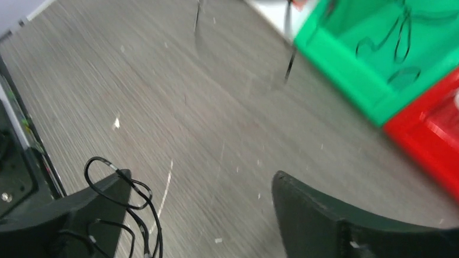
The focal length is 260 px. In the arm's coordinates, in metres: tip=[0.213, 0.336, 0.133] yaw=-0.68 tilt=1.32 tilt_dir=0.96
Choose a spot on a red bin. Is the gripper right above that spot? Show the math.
Red bin: at (421, 128)
Where the gripper would land: (231, 211)
Gap right in the picture ≈ 0.156 m
Gap up in the picture ≈ 0.047 m
Picture right, in the arm's axes = (cos(yaw), sin(yaw)) = (cos(-0.68), sin(-0.68)) = (0.778, -0.629)
Picture up, in the arm's axes = (-sin(yaw), cos(yaw)) = (0.629, 0.778)
Move = gap right × picture right + gap up × picture up = 0.156 × (0.778, -0.629) + 0.047 × (0.629, 0.778) = (0.151, -0.062) m
Target = tip + move = (0.213, 0.336) + (0.151, -0.062) = (0.364, 0.274) m
Length of the move = √(0.151² + (-0.062)²) = 0.163 m
Lined up (within 0.02 m)? 0.163 ≥ 0.02, so no
